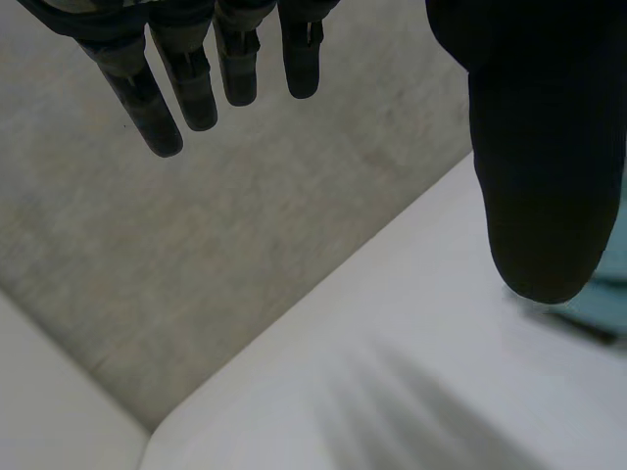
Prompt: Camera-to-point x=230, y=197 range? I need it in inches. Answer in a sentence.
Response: Seen from the camera, point x=230, y=197 lies at a depth of 25.0 inches.

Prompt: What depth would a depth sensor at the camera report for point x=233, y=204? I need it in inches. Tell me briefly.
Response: Measured from the camera, point x=233, y=204 is 25.0 inches away.

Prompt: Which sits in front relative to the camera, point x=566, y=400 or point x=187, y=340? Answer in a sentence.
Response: Between point x=187, y=340 and point x=566, y=400, the nearer to the camera turns out to be point x=566, y=400.

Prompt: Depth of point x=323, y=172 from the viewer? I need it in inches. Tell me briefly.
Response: The camera sees point x=323, y=172 at a depth of 26.2 inches.

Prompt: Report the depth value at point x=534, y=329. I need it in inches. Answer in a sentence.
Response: Seen from the camera, point x=534, y=329 lies at a depth of 10.7 inches.

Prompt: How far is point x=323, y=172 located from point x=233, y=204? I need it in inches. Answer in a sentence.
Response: The actual distance between point x=323, y=172 and point x=233, y=204 is close to 6.4 inches.

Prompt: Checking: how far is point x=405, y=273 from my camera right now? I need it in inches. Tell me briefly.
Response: The scene depth at point x=405, y=273 is 19.3 inches.

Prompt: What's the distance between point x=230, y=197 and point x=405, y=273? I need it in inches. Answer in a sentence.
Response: In the real scene, point x=230, y=197 and point x=405, y=273 are separated by 12.3 inches, point to point.

